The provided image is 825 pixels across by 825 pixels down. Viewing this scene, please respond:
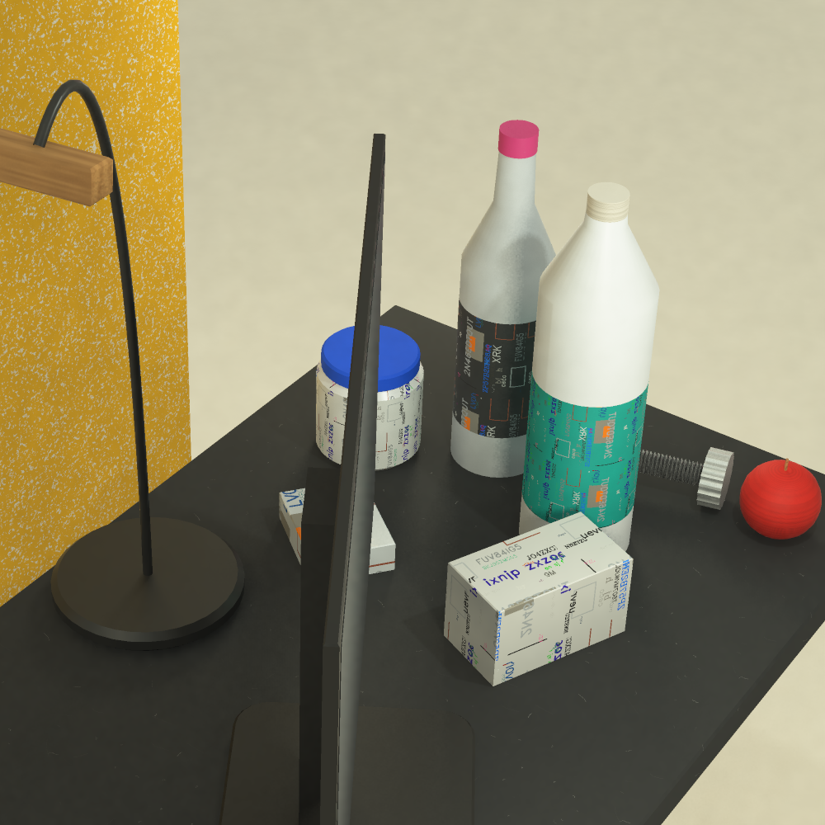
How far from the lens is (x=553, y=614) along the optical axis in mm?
1562

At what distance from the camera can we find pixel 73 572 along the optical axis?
5.338 feet

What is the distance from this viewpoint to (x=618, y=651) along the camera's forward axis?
1.604 meters

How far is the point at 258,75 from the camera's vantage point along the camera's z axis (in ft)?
12.155

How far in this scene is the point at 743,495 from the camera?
5.593 ft

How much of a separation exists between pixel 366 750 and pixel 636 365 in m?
0.343

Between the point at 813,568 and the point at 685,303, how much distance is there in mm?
1496

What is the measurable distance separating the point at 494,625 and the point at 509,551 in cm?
6.8

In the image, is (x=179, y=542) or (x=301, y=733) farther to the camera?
(x=179, y=542)

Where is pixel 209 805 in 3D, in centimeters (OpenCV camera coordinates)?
(-13.7, 26.6, 146.1)

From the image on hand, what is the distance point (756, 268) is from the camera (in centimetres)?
324.5

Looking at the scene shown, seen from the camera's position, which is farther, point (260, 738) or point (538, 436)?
point (538, 436)

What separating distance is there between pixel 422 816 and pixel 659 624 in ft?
0.916

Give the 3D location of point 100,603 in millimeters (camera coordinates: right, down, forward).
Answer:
(-231, 141, 1599)

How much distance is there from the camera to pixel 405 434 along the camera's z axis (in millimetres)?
1760

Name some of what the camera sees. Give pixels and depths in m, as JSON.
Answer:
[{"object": "bolt", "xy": [694, 473], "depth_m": 1.739}, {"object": "jar", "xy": [391, 400], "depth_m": 1.730}]

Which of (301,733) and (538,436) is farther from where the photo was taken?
(538,436)

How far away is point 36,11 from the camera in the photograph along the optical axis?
181.2 centimetres
